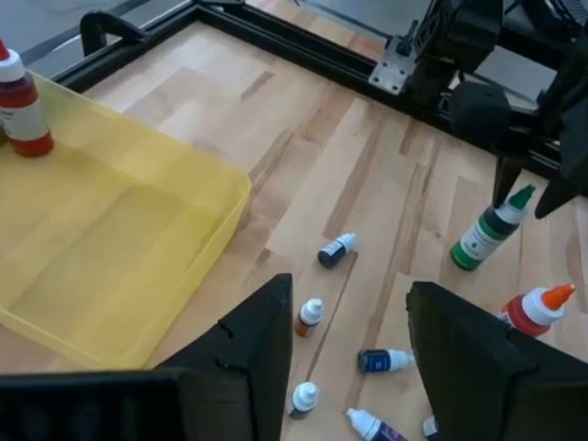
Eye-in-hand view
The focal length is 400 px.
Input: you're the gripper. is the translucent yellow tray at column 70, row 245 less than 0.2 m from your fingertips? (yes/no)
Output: No.
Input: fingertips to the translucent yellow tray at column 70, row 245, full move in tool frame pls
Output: Left by 0.224 m; down by 0.076 m; forward by 0.212 m.
